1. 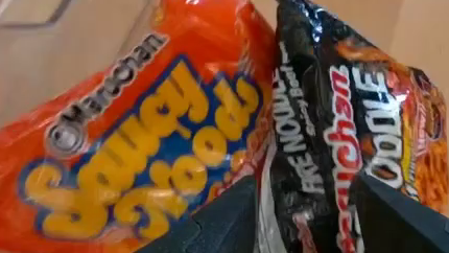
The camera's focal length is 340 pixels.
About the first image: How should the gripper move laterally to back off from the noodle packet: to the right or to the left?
left
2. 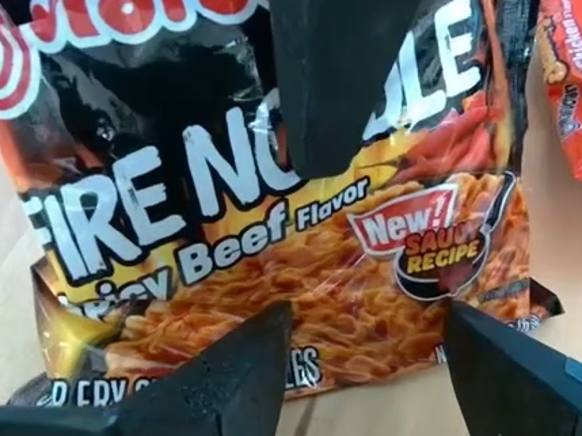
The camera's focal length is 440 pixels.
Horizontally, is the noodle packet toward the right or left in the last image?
left
